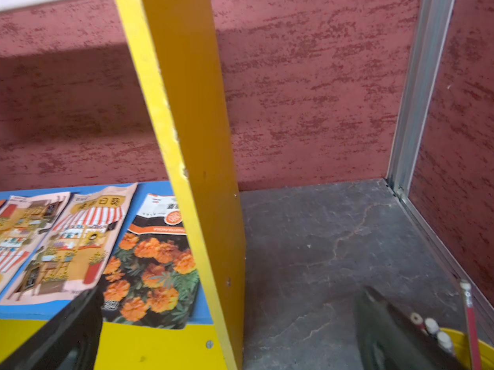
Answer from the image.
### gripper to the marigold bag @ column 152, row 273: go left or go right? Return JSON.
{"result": "left"}

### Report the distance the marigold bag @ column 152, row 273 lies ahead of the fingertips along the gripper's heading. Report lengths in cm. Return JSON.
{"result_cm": 13.9}

